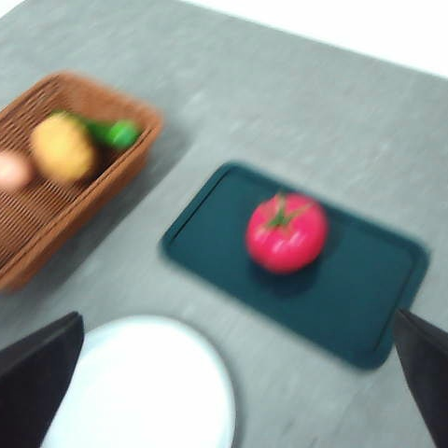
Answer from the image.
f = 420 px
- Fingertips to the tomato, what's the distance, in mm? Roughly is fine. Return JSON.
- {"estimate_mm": 291}
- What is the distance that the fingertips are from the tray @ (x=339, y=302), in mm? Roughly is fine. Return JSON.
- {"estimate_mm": 330}
